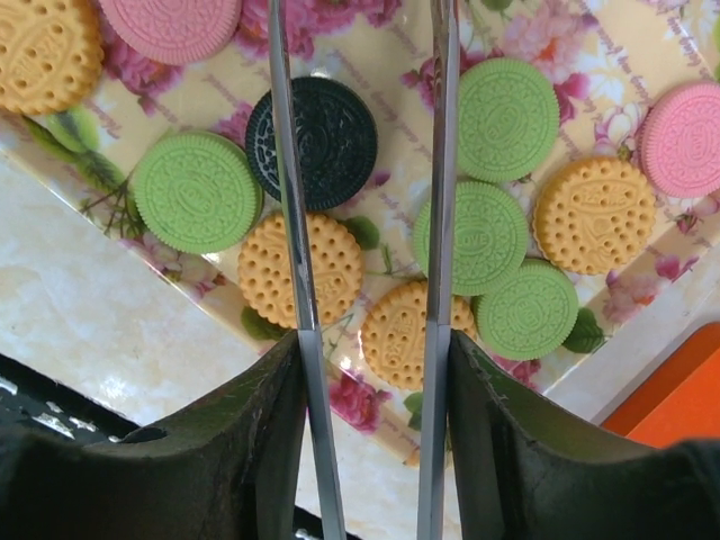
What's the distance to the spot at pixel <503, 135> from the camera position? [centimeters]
17.8 centimeters
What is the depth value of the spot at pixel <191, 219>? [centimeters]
18.4 centimeters
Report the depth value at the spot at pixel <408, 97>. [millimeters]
179 millimeters
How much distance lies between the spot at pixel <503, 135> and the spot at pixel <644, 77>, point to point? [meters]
0.063 meters
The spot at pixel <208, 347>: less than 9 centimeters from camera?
nope
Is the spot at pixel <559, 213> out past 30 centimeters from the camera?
nope
